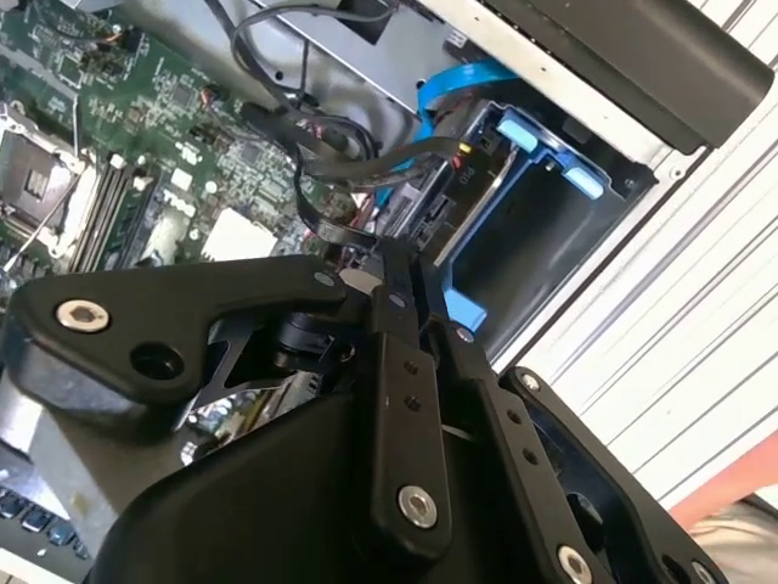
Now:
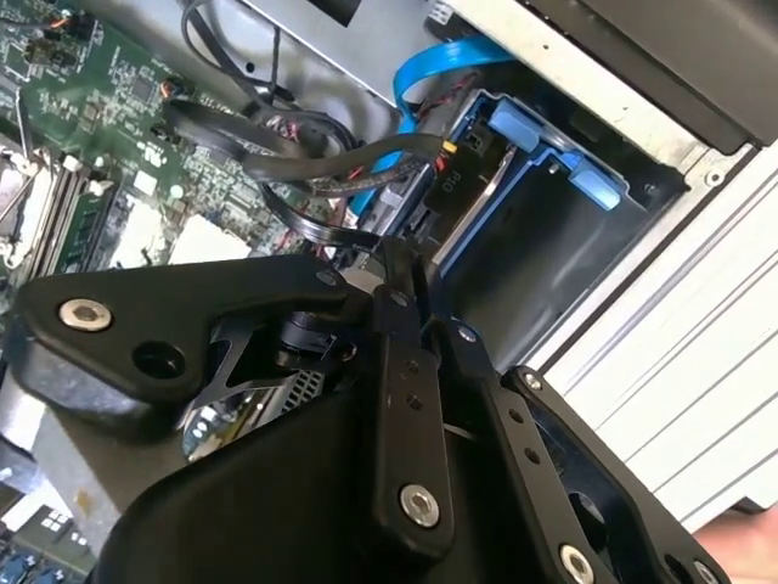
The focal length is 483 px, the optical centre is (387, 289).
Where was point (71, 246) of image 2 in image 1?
[114, 236]
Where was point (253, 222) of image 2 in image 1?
[279, 214]
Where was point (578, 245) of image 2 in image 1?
[570, 231]
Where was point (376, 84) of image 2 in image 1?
[397, 93]
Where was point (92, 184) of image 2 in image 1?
[136, 180]
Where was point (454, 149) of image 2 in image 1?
[468, 149]
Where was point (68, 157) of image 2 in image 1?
[115, 156]
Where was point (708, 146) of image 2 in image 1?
[671, 148]
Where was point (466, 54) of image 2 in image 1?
[480, 73]
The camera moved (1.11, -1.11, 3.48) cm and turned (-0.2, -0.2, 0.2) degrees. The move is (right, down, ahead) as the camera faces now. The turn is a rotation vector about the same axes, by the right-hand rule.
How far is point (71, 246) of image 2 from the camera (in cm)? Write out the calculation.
Same point in image 1: (114, 236)
Lens distortion: small
Without the rotation = (114, 236) rotated by (0.2, 0.2, -0.2) degrees = (116, 235)
Shift in x = 116 - 71 = 45 px
Pixels from centre = 116 - 387 = -271 px
Depth = (focal length * move right - pixels from centre * move ahead) / shift = (483 * 1.11 - (-271) * 3.48) / 45 = (536.13 - (-943.08)) / 45 = 1479.21 / 45 = 32.9 cm
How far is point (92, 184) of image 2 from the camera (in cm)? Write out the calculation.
Same point in image 1: (136, 180)
Lens distortion: small
Without the rotation = (136, 180) rotated by (0.2, 0.2, -0.2) degrees = (138, 179)
Shift in x = 138 - 92 = 46 px
Pixels from centre = 138 - 387 = -249 px
Depth = (focal length * move right - pixels from centre * move ahead) / shift = (483 * 1.11 - (-249) * 3.48) / 46 = (536.13 - (-866.52)) / 46 = 1402.65 / 46 = 30.5 cm
